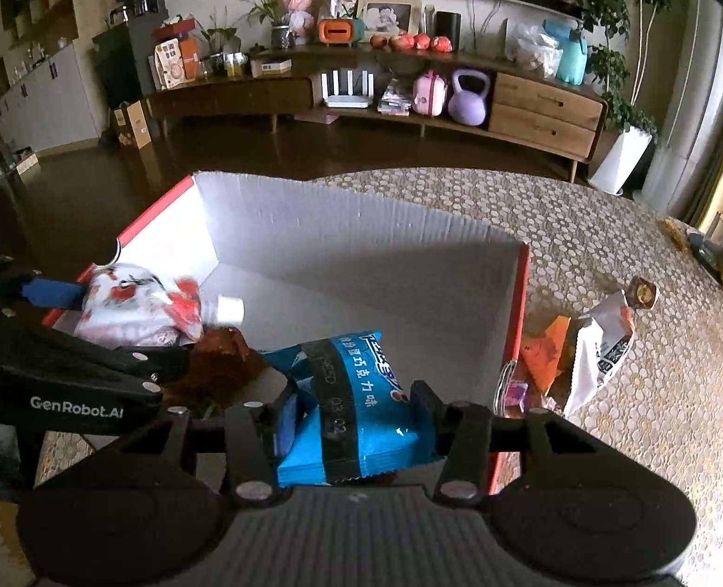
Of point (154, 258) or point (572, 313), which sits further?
point (572, 313)

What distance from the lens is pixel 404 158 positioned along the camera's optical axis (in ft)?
4.862

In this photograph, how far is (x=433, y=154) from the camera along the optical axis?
1.504 metres

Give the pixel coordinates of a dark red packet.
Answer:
(217, 362)

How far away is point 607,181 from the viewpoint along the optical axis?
4.350 feet

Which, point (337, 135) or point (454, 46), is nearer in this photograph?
point (454, 46)

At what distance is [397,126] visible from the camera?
67.32 inches

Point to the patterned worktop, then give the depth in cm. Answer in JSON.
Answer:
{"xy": [594, 237], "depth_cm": 37.9}

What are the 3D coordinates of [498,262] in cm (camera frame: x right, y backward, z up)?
(9.1, -22.0, 2.1)

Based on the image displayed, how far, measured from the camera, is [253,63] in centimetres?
140.9

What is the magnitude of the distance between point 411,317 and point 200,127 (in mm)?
2207

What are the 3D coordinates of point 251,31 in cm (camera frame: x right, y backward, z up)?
(-62.9, -152.4, 152.5)

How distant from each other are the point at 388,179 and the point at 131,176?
1.796m

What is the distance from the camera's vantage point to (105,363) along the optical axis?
9.9cm

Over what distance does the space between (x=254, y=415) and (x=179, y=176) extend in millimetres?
1758

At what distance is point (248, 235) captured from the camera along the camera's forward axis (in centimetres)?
29.8

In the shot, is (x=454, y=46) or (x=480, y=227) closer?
(x=480, y=227)

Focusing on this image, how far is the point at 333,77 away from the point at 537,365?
1728 millimetres

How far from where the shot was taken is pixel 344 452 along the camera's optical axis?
11.1cm

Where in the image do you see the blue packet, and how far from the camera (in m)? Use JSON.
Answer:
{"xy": [352, 404], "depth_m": 0.120}
